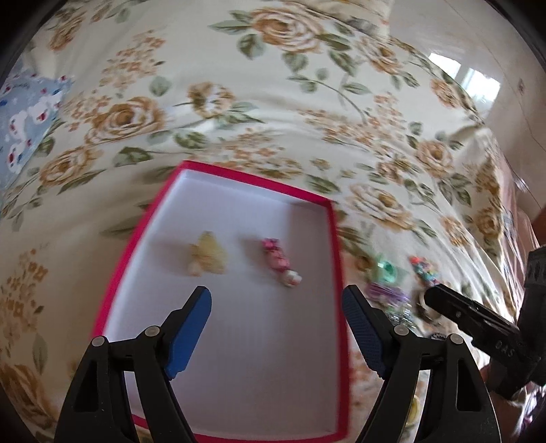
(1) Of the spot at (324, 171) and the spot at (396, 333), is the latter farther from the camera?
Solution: no
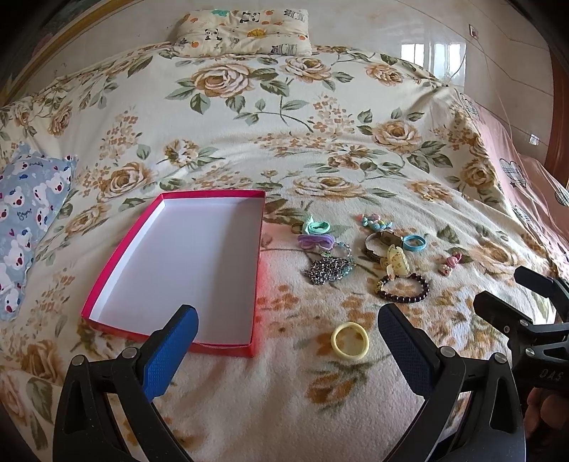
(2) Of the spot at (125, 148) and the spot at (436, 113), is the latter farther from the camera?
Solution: yes
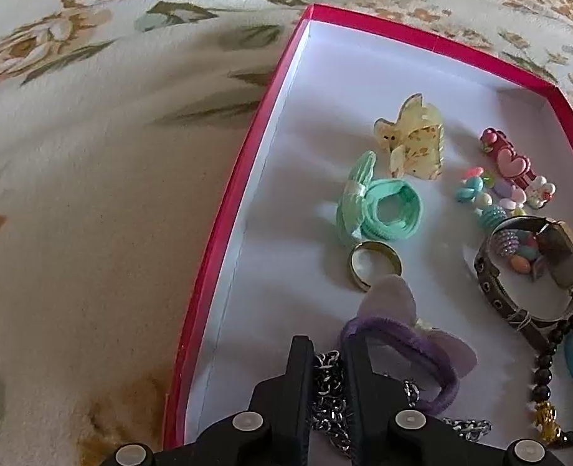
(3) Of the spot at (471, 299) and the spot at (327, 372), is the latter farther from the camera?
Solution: no
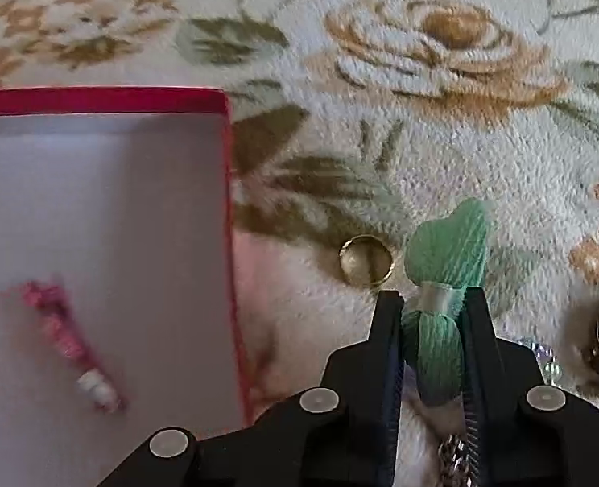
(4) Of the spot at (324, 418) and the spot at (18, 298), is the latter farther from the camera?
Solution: yes
